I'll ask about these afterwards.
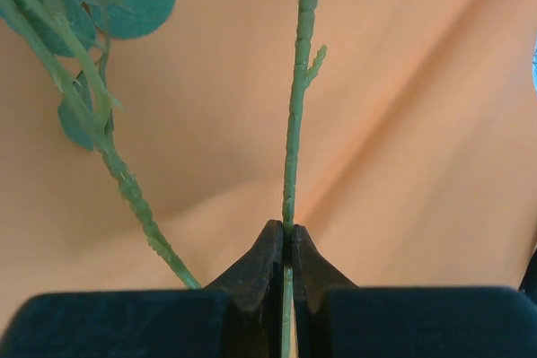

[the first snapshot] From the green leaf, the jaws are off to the right as seen in the photo.
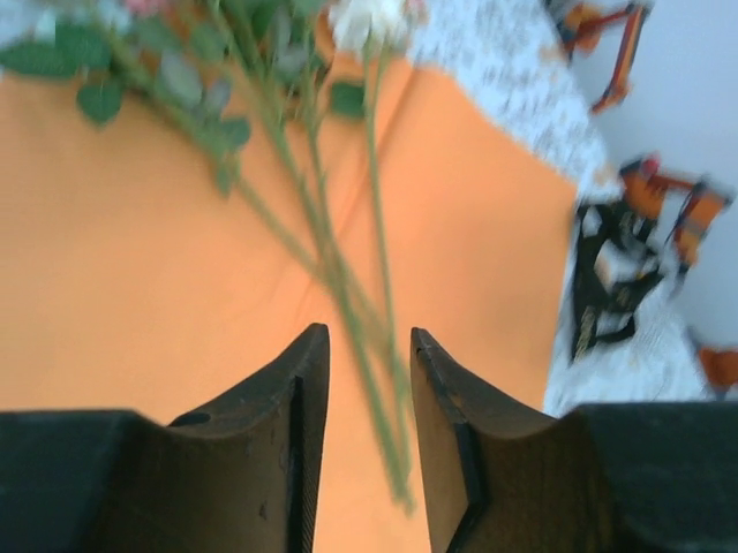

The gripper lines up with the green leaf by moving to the left.
